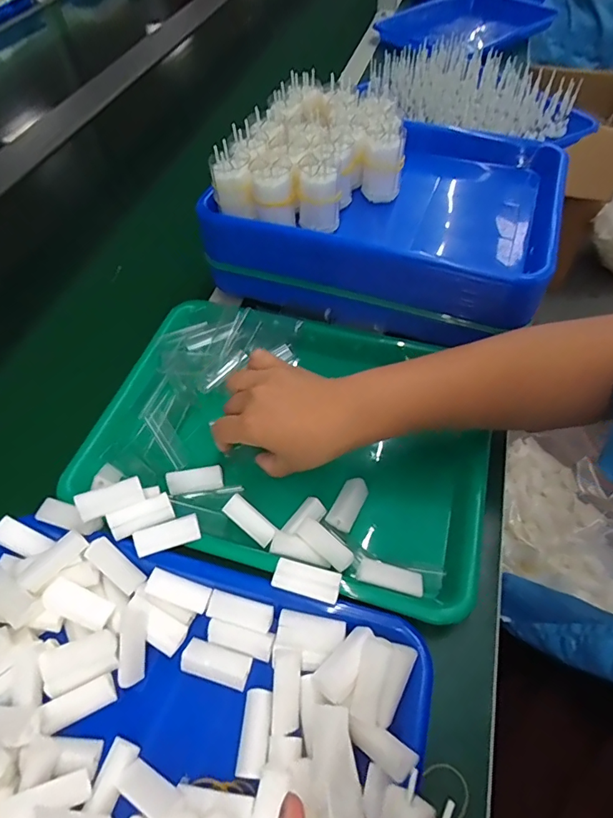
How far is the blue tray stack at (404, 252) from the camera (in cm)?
49.5
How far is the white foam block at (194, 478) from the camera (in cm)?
39.5
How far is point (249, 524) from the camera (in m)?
0.358
